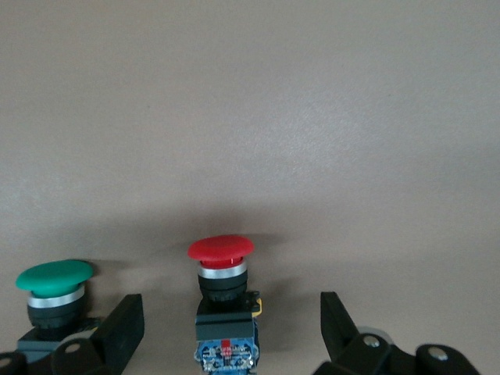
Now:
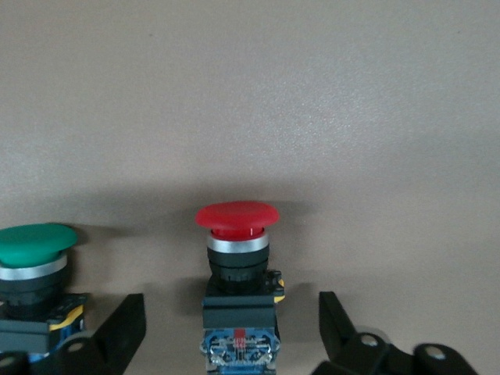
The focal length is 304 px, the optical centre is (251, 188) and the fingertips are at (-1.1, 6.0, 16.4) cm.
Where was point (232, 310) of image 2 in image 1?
[219, 325]
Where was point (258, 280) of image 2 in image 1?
[239, 299]
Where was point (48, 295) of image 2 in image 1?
[70, 319]
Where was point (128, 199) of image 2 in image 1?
[133, 237]
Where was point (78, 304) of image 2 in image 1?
[94, 326]
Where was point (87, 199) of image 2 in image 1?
[99, 239]
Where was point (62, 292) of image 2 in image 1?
[81, 317]
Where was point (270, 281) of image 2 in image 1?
[250, 300]
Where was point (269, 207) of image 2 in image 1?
[246, 240]
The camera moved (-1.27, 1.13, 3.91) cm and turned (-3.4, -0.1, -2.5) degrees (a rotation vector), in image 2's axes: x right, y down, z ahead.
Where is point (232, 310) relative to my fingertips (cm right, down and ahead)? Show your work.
Same point in image 1: (219, 325)
Lens distortion: small
Corrected for the turn = (219, 325) rotated by (3.4, 0.1, 2.5) degrees = (215, 302)
Parallax in x = 215 - 232 = -17 px
Pixels from centre = 215 - 251 = -36 px
Depth = (focal length * move right - pixels from centre * move ahead) / parallax = (304 * (-1.27) - (-36) * 3.91) / (-17) = (-386.08 - (-140.76)) / (-17) = -245.32 / (-17) = 14.4 cm
Right of the camera = (x - centre x) * depth / focal length = (232 - 251) * 14.4 / 304 = -0.9 cm
Down from the camera = (y - centre y) * depth / focal length = (310 - 188) * 14.4 / 304 = 5.8 cm
Offset = (right, down, depth) - fingertips = (-0.9, 5.8, 14.4) - (-1.1, 6.0, 16.4) = (0.2, -0.2, -2.0) cm
Is that point where the fingertips would close? yes
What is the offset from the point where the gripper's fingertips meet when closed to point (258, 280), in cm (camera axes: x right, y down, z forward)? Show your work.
Same point in image 1: (239, 299)
Lens distortion: small
Corrected for the turn = (239, 299) rotated by (3.4, 0.1, 2.5) degrees = (235, 278)
Parallax in x = 235 - 258 = -23 px
Pixels from centre = 235 - 251 = -16 px
Depth = (focal length * move right - pixels from centre * move ahead) / parallax = (304 * (-1.27) - (-16) * 3.91) / (-23) = (-386.08 - (-62.56)) / (-23) = -323.52 / (-23) = 14.1 cm
Right of the camera = (x - centre x) * depth / focal length = (258 - 251) * 14.1 / 304 = 0.3 cm
Down from the camera = (y - centre y) * depth / focal length = (280 - 188) * 14.1 / 304 = 4.3 cm
Offset = (right, down, depth) - fingertips = (0.3, 4.3, 14.1) - (-1.1, 6.0, 16.4) = (1.4, -1.7, -2.3) cm
Is that point where the fingertips would close? no
